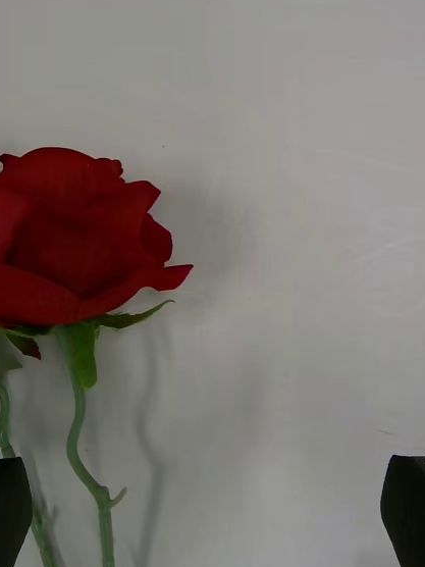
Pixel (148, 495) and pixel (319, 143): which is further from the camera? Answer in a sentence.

Of pixel (148, 495) and pixel (319, 143), the one with the larger depth is pixel (148, 495).

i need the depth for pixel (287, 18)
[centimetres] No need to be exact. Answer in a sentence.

In camera coordinates, pixel (287, 18) has a depth of 17 cm.

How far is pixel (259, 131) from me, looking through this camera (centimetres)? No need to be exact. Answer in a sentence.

From the lens, pixel (259, 131) is about 17 cm away.

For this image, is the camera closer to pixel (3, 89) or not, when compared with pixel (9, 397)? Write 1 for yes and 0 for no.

1

